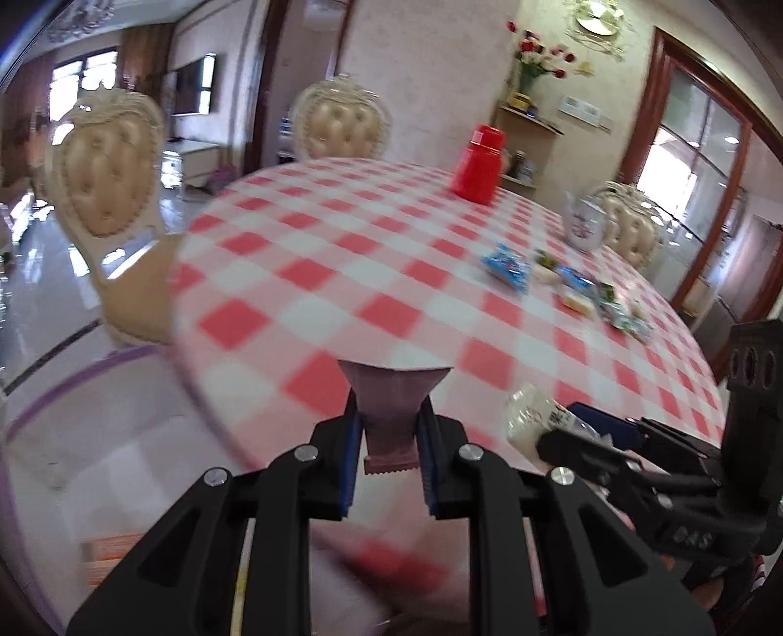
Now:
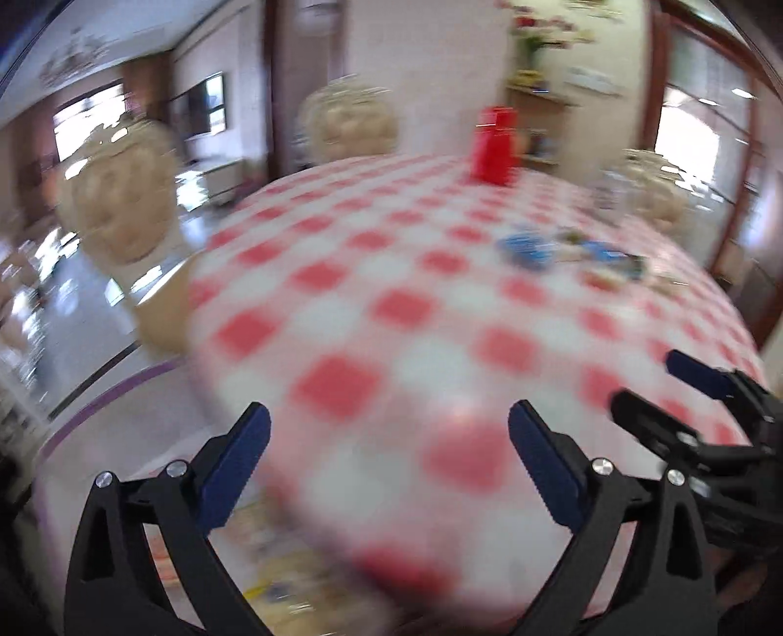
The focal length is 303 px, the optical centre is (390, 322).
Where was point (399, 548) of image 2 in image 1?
[384, 545]
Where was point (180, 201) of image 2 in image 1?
[160, 179]
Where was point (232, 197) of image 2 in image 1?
[206, 183]
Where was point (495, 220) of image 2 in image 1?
[475, 237]
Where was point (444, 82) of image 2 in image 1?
[438, 94]
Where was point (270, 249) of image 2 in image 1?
[256, 240]
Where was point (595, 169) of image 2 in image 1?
[572, 196]
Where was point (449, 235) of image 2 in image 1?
[430, 247]
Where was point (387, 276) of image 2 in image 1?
[370, 281]
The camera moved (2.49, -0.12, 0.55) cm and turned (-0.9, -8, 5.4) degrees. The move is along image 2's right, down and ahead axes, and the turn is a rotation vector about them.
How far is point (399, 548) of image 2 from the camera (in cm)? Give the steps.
Match in image 1: (384, 545)
Lens distortion: too large to triangulate
Depth by eye ≈ 14.3 cm
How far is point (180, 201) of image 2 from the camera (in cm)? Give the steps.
Match in image 1: (160, 179)
Lens distortion: too large to triangulate
Depth by eye ≈ 86.0 cm
